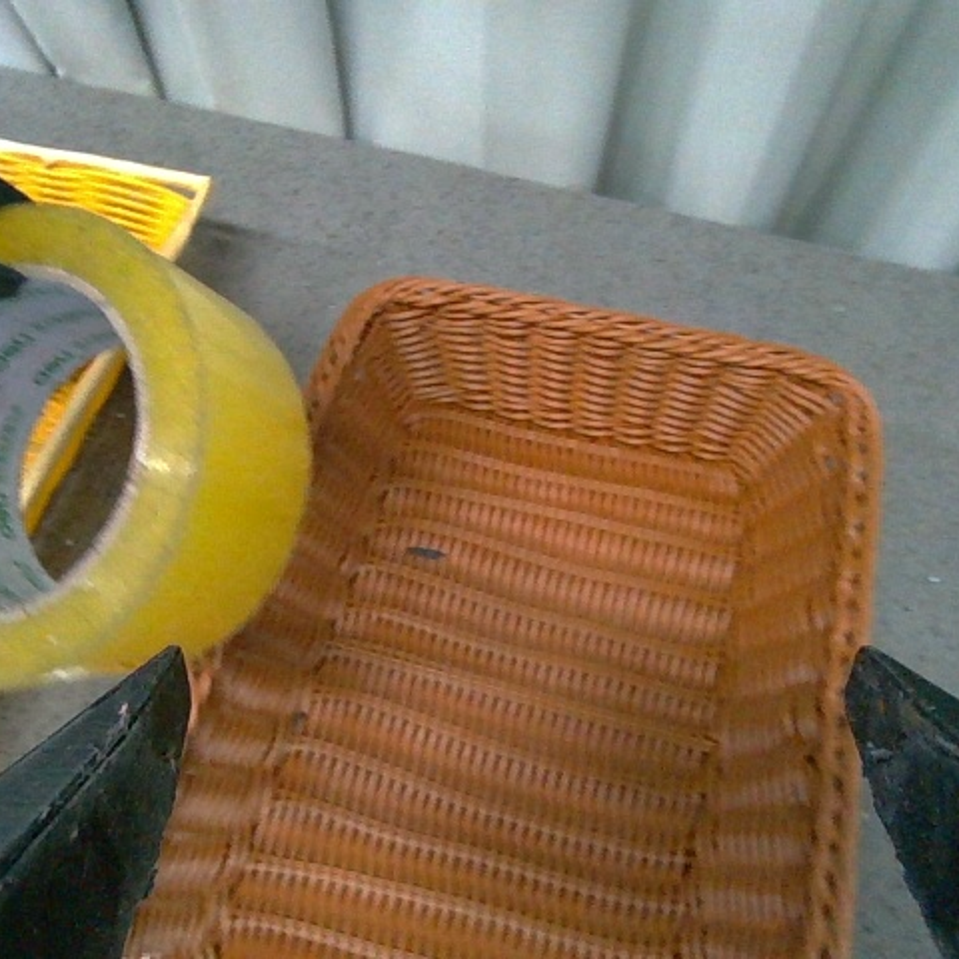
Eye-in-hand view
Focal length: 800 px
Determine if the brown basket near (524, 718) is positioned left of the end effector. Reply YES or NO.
NO
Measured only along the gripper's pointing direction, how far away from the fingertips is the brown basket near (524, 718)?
It's 167mm.
